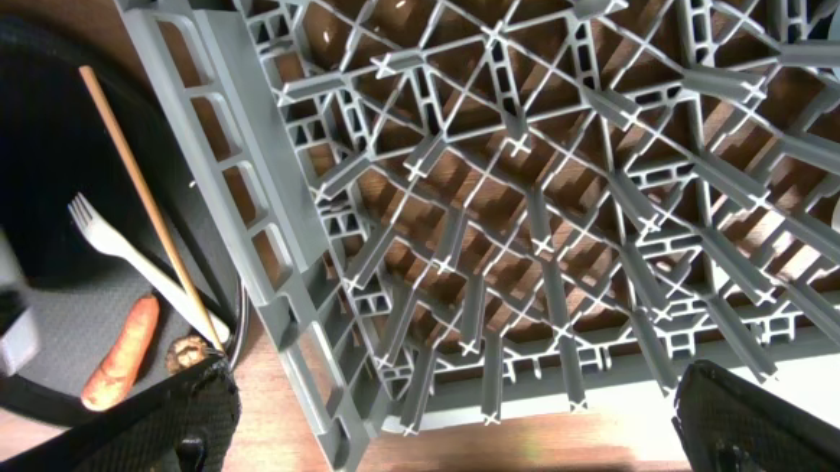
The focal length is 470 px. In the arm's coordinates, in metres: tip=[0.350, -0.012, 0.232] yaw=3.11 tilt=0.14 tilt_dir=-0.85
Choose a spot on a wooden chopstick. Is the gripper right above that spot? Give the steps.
Wooden chopstick: at (88, 74)
Spot straight below the gripper: (492, 154)
Gap right in the image ≈ -0.283 m
Gap up in the image ≈ 0.049 m
Image right, in the arm's axes = (cos(yaw), sin(yaw)) = (cos(3.11), sin(3.11)) = (-1.000, 0.032)
Image up, in the arm's axes = (-sin(yaw), cos(yaw)) = (-0.032, -1.000)
Move = gap right × image right + gap up × image up = -0.283 × (-1.000, 0.032) + 0.049 × (-0.032, -1.000) = (0.281, -0.058) m
Target = tip + move = (0.350, -0.012) + (0.281, -0.058) = (0.631, -0.070) m
Distance to move = √(0.281² + (-0.058)²) = 0.287 m
Lined up (within 0.02 m)? 0.287 ≥ 0.02, so no
